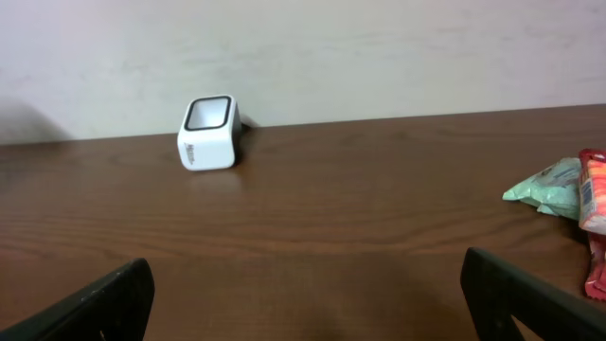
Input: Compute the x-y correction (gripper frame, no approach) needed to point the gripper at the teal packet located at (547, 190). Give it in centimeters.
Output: right: 26.8 cm and down: 8.8 cm
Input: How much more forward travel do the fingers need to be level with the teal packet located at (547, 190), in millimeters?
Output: approx. 222 mm
